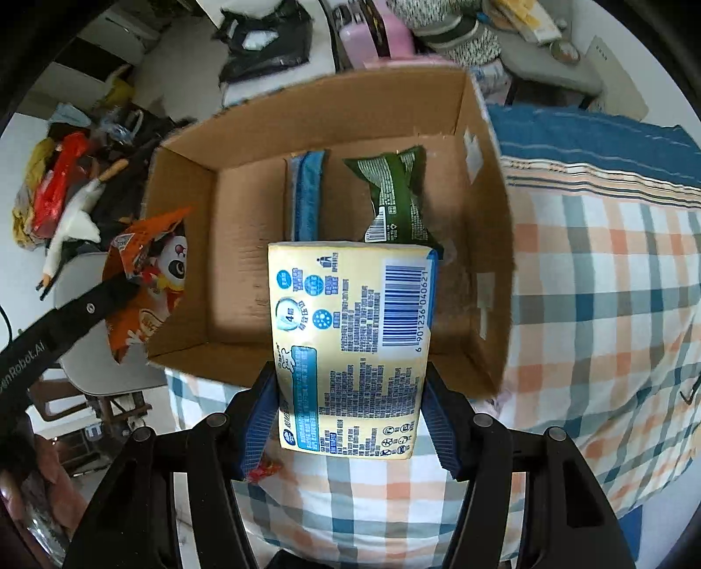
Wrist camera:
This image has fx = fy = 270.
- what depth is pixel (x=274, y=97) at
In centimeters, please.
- 18.1 centimeters.
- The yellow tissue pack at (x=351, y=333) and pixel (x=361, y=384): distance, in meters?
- 0.021 meters.
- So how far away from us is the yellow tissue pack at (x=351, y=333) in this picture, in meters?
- 0.095 meters.
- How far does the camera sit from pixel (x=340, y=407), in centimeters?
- 10.1 centimeters.
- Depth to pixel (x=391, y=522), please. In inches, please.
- 9.9 inches.
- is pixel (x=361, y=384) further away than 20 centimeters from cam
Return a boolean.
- False
